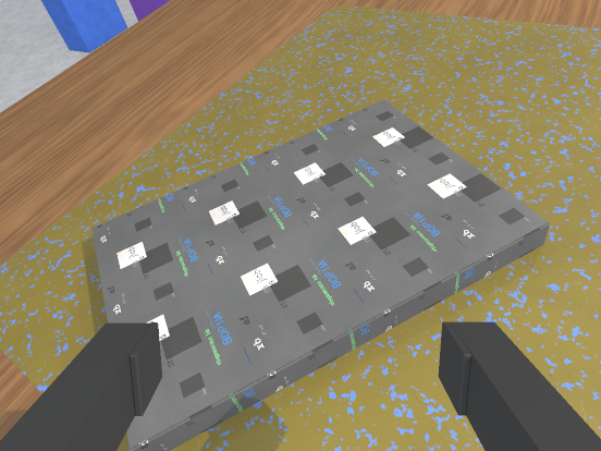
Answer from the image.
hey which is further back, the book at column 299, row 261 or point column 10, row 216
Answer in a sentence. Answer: Point column 10, row 216 is farther.
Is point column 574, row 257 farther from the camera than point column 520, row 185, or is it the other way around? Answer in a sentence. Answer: Point column 520, row 185 is more distant.
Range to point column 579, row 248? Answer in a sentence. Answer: The depth is 25.1 centimetres.
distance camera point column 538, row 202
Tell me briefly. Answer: Depth: 27.9 centimetres.
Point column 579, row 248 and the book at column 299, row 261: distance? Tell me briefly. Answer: 15.5 centimetres
